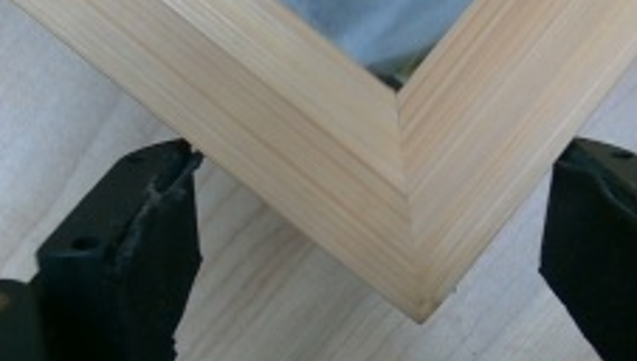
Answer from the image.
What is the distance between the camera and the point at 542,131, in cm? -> About 9.3 cm.
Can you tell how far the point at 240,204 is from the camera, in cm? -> About 17.4 cm.
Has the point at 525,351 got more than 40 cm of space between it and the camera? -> No.
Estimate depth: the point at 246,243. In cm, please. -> About 17.4 cm.
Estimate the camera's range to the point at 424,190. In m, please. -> About 0.096 m.
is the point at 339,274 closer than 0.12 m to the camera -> No.
